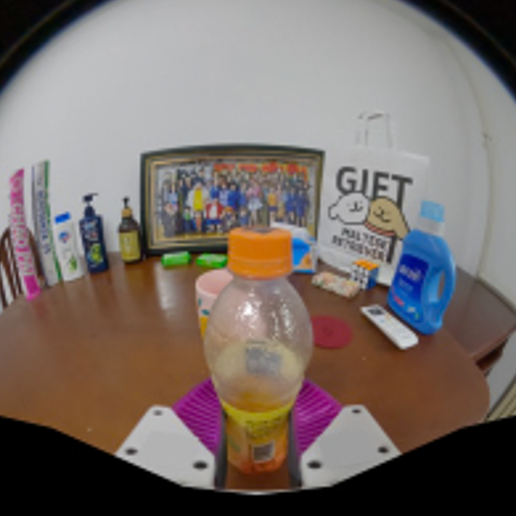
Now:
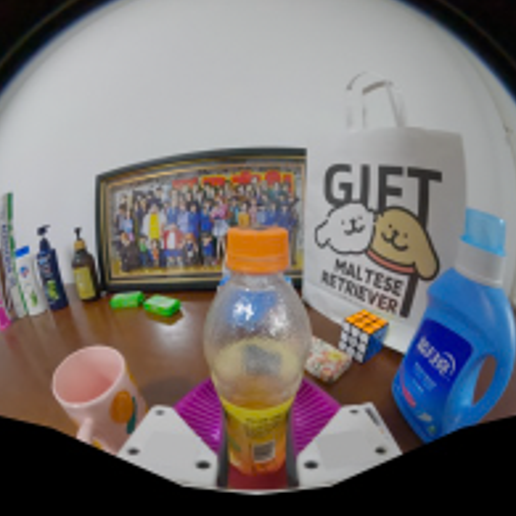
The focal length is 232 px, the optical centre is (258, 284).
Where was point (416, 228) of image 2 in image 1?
[395, 210]
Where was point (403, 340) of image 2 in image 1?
[388, 277]
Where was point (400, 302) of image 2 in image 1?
[386, 254]
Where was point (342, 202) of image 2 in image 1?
[348, 191]
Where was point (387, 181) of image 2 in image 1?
[379, 181]
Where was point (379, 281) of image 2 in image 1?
[372, 241]
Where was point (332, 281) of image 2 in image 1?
[339, 242]
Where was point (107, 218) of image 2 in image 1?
[151, 191]
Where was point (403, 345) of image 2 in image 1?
[388, 280]
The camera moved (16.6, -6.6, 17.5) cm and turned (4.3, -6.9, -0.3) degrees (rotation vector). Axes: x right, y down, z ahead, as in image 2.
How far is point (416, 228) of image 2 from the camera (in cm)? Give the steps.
Match in image 1: (395, 210)
Lens distortion: too large to triangulate
Depth by eye ≈ 25.9 cm
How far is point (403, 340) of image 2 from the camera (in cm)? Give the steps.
Match in image 1: (388, 277)
Lens distortion: too large to triangulate
Depth by eye ≈ 30.6 cm
